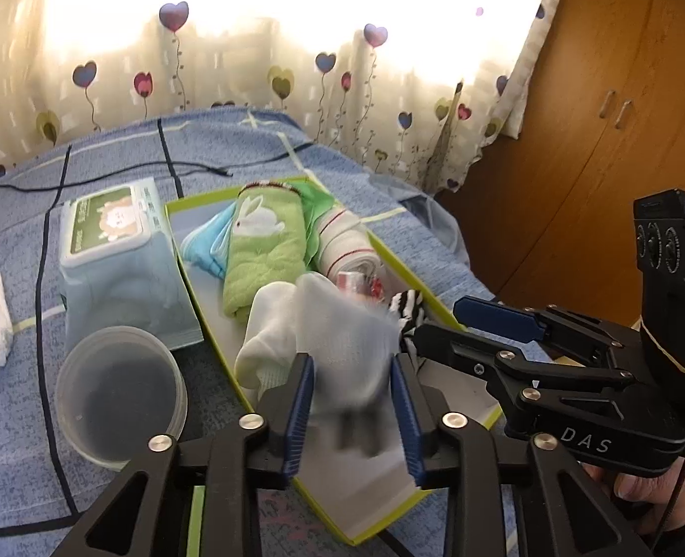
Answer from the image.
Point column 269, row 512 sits 12.9 centimetres from the camera.
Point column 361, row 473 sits 15.6 centimetres from the camera.
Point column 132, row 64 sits 32.8 centimetres from the camera.
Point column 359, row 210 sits 35.2 centimetres from the camera.
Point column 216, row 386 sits 17.3 centimetres from the camera.
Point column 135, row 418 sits 10.0 centimetres from the camera.
